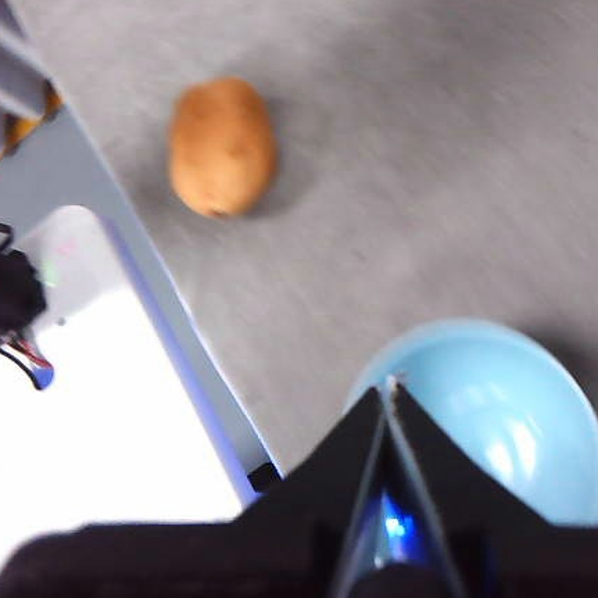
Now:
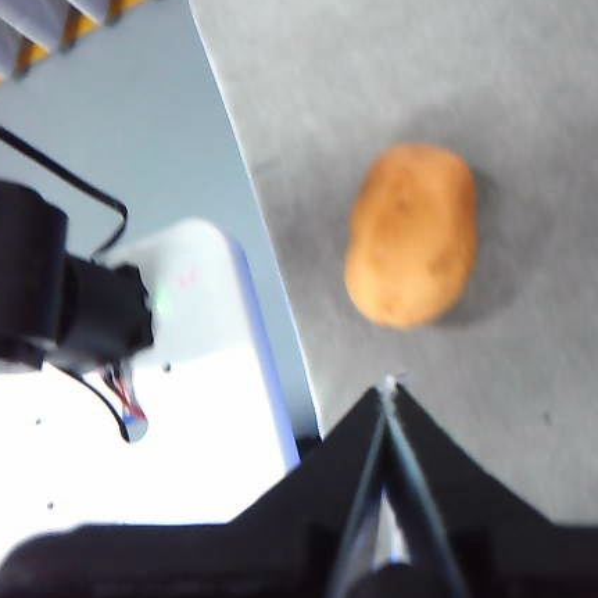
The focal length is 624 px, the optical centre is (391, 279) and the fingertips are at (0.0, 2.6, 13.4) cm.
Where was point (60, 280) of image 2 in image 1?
out of view
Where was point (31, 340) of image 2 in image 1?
out of view
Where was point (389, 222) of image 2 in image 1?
[193, 129]
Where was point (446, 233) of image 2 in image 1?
[237, 126]
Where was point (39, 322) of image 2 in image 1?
out of view
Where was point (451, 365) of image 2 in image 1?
[281, 241]
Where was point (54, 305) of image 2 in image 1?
out of view
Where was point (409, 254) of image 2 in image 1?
[212, 146]
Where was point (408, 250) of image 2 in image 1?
[211, 143]
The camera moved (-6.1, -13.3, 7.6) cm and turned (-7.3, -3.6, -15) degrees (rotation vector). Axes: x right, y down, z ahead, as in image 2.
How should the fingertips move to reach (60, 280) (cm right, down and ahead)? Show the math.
Match in image 1: out of view, so can't triangulate
Depth ~ 29.3 cm
Right of the camera ~ -15.4 cm
Down from the camera ~ 0.1 cm
Offset = (right, down, depth) - fingertips = (-15.4, 0.1, 29.3) - (0.0, 2.6, 13.4) = (-15.4, -2.5, 15.9) cm
Between the fingers? no
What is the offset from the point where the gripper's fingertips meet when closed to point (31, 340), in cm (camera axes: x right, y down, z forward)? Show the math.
Match in image 1: out of view, so can't triangulate
Depth ~ 27.4 cm
Right of the camera = (x - centre x) * depth / focal length = (31 - 391) * 27.4 / 624 = -15.8 cm
Down from the camera = (y - centre y) * depth / focal length = (340 - 279) * 27.4 / 624 = 2.7 cm
Offset = (right, down, depth) - fingertips = (-15.8, 2.7, 27.4) - (0.0, 2.6, 13.4) = (-15.8, 0.1, 14.0) cm
Between the fingers? no
